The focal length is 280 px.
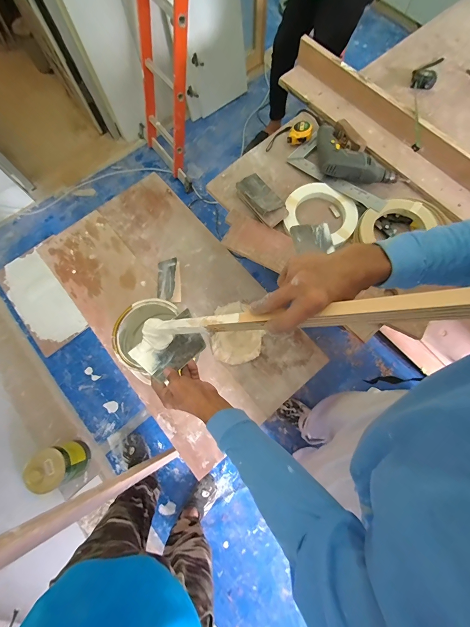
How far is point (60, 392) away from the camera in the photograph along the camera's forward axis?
1.435 m

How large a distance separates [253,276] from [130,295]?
386 millimetres

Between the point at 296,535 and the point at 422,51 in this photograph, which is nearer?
the point at 296,535

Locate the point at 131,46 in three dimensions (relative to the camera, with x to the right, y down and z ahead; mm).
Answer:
(-552, -1422, 1500)

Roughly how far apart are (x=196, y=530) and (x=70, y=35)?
7.562ft

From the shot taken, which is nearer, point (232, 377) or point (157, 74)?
point (232, 377)

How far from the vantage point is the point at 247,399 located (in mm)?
771

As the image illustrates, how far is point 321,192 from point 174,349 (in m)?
0.571

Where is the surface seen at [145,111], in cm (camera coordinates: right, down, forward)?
(-57.6, -129.4, 180.3)

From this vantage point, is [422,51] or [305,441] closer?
[422,51]

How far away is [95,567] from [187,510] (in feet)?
2.408

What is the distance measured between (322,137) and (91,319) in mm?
857

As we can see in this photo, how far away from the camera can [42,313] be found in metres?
1.565

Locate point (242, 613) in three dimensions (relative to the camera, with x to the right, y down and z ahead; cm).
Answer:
(3.3, 123.1, 115.7)

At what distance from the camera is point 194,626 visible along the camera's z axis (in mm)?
523

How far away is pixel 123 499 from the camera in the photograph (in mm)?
980

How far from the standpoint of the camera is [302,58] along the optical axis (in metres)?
0.864

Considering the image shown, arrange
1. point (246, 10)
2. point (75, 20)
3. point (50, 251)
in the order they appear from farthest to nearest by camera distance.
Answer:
point (246, 10) → point (75, 20) → point (50, 251)

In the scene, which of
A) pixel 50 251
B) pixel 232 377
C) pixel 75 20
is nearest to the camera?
pixel 232 377

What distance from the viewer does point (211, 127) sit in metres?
2.023

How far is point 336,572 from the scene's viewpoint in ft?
0.910

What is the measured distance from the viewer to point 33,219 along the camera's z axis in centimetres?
177.5

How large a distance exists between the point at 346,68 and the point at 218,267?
67.4 centimetres
